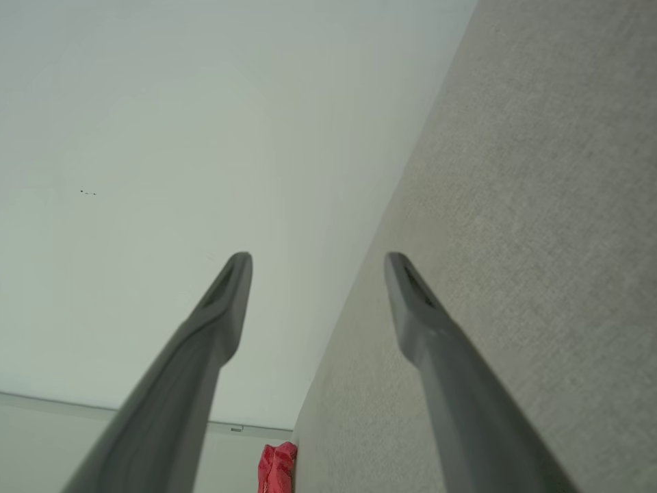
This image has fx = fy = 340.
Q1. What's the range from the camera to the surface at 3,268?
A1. 74.3 centimeters.

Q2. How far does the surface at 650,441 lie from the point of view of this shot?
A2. 12.4 centimeters.

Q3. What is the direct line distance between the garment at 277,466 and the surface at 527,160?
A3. 62.0 centimeters.

